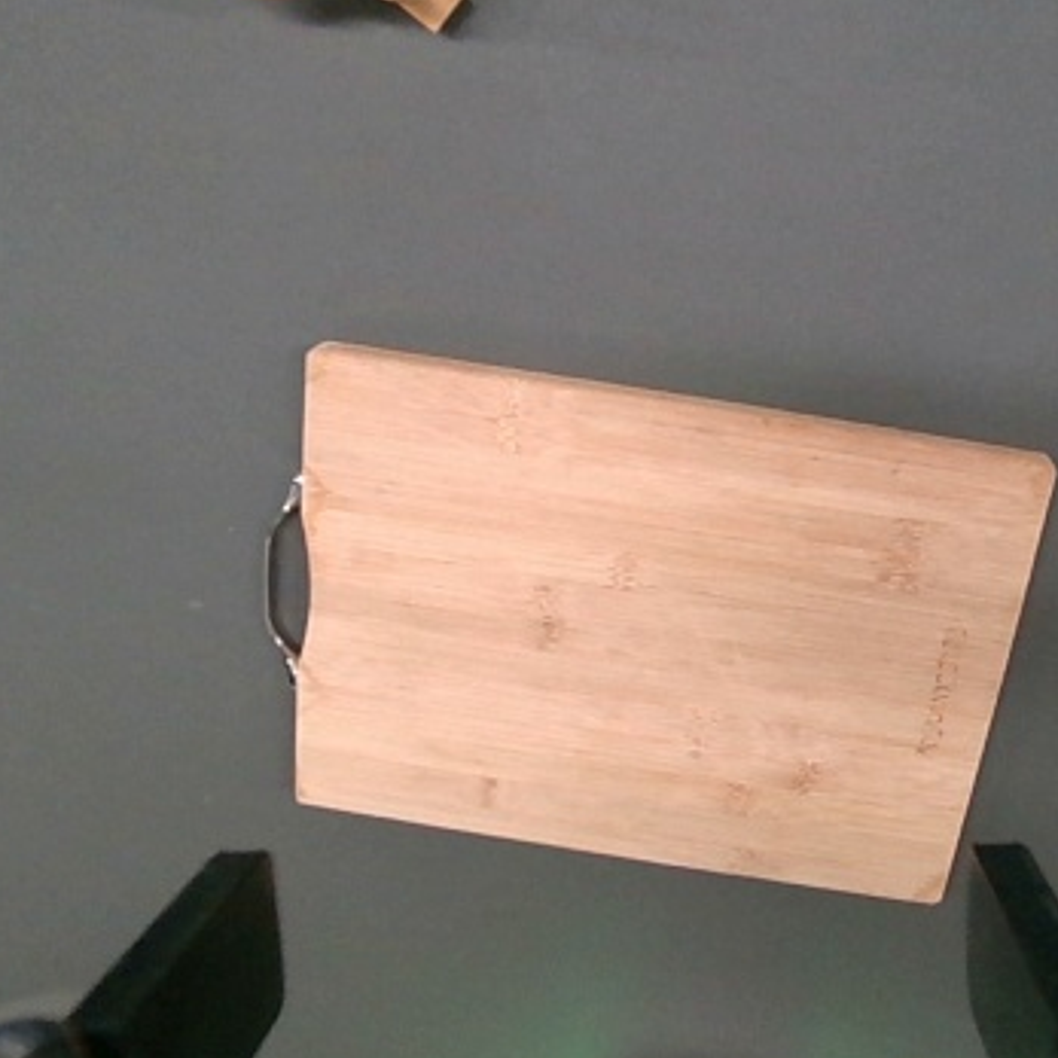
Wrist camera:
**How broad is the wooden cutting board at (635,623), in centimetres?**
32.3 cm

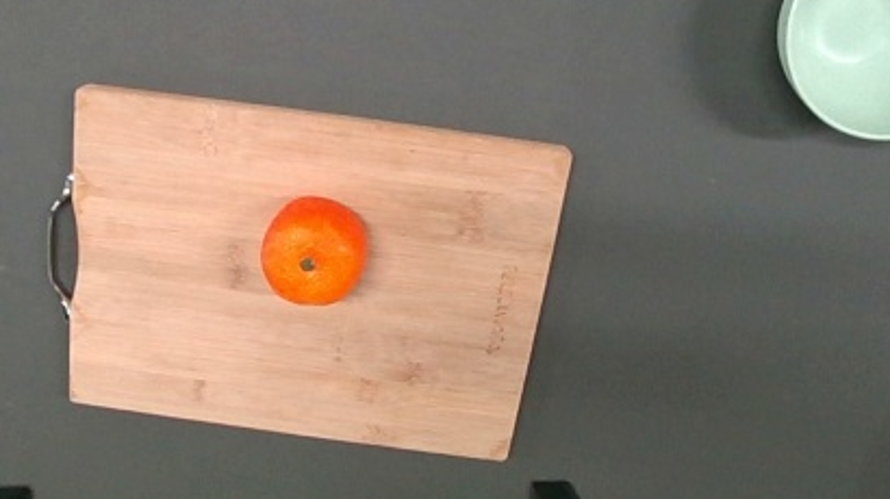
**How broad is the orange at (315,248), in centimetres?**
6.5 cm

